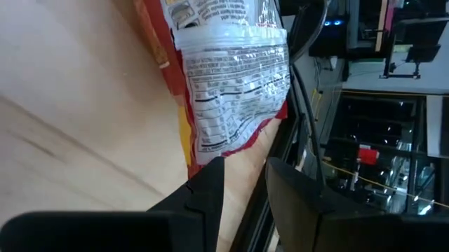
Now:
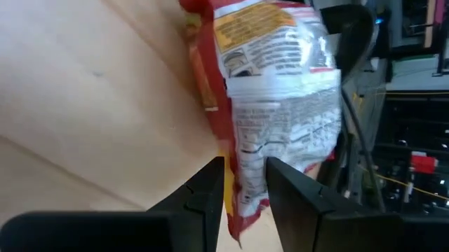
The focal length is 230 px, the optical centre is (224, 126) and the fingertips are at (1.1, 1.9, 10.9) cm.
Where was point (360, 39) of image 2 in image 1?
[312, 21]
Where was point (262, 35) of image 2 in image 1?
out of view
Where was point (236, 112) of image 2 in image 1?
[186, 64]
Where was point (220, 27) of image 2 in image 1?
out of view
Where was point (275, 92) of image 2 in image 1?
[221, 41]
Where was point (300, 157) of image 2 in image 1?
[253, 110]
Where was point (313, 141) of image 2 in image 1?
[265, 94]
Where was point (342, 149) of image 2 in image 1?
[293, 125]
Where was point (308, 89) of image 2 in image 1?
[254, 42]
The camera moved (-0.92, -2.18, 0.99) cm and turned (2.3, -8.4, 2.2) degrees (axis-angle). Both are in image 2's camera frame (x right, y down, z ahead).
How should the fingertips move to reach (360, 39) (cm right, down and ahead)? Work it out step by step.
Same point in image 1: (312, 21)
Lens distortion: small
Corrected for the turn = (312, 21) rotated by (-2.3, 8.4, -2.2) degrees = (347, 21)
Shift in y = 21 - 39 = -18 px
Pixels from centre = 21 - 126 = -105 px
Depth = (focal length × move down - pixels from centre × move ahead) / shift = (230 × (-2.18) - (-105) × 0.99) / (-18) = (-501.4 - (-103.95)) / (-18) = -397.45 / (-18) = 22.1 cm
Right of the camera ≈ 13.3 cm
Down from the camera ≈ -8.5 cm
From the fingertips = (right, down, depth) - fingertips = (13.3, -8.5, 22.1) - (1.1, 1.9, 10.9) = (12.2, -10.4, 11.2) cm
Between the fingers? no
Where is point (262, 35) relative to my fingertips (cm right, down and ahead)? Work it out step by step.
Same point in image 1: out of view, so can't triangulate
Depth by eye ≈ 9.5 cm
Right of the camera = (x - centre x) × depth / focal length = (262 - 224) × 9.5 / 230 = 1.6 cm
Down from the camera = (y - centre y) × depth / focal length = (35 - 126) × 9.5 / 230 = -3.8 cm
From the fingertips = (right, down, depth) - fingertips = (1.6, -3.8, 9.5) - (1.1, 1.9, 10.9) = (0.5, -5.7, -1.4) cm
Between the fingers? no
